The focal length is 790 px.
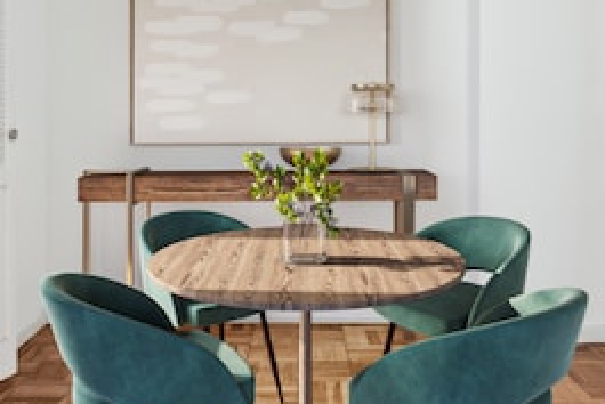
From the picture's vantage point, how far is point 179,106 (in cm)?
441

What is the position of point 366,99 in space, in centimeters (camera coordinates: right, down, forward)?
(35, -57, 431)

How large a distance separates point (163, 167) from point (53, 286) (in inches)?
98.8

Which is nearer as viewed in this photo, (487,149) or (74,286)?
(74,286)

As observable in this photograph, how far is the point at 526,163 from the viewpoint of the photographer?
13.6 feet

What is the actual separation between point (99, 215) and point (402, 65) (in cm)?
194

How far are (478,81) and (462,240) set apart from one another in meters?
1.20

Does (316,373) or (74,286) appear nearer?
(74,286)

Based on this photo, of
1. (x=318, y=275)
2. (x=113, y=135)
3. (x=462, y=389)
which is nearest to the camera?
(x=462, y=389)

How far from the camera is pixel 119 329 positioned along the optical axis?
6.26 ft

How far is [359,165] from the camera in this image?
4.49 m

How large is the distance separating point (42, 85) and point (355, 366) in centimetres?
228

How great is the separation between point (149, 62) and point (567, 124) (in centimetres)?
229

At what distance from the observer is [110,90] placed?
448cm

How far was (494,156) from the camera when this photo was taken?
412cm

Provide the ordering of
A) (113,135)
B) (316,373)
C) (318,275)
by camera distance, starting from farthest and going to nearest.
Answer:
(113,135)
(316,373)
(318,275)

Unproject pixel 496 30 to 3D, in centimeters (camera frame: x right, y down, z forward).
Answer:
(101, -89, 406)

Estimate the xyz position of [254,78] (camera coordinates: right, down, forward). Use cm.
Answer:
(-27, -69, 437)

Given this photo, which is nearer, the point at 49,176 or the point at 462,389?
the point at 462,389

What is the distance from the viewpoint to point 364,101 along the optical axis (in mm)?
4309

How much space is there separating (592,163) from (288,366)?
6.16 feet

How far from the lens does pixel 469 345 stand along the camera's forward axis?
1866mm

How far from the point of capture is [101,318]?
1904 millimetres
